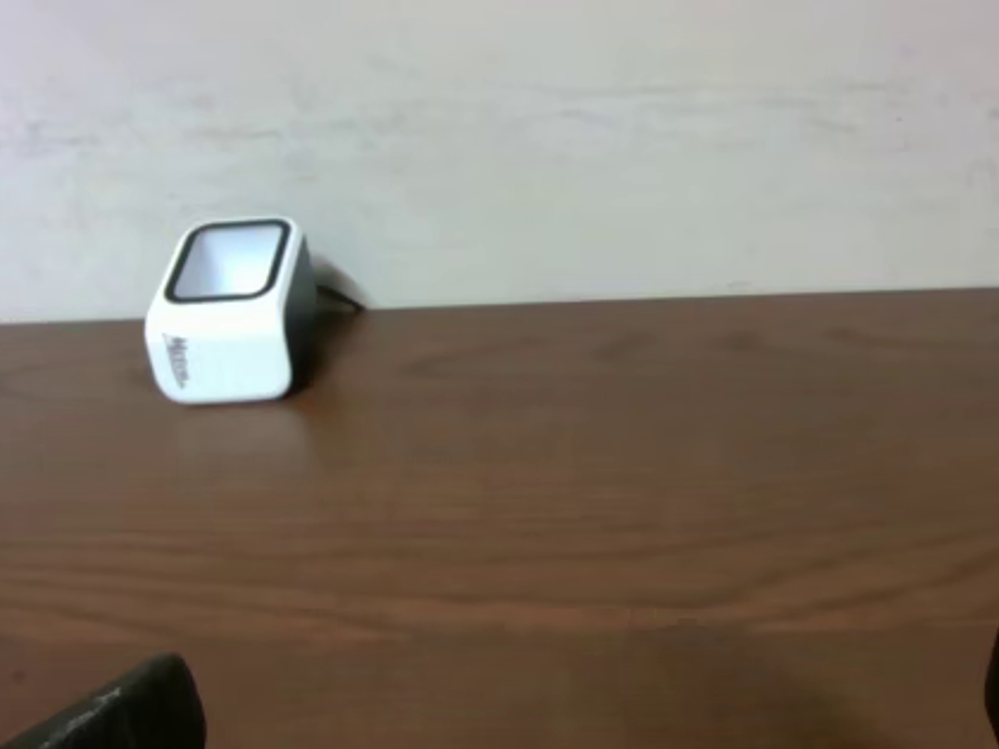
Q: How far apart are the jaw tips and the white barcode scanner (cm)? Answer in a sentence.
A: From the end effector fingertips to the white barcode scanner it is 44.5 cm.
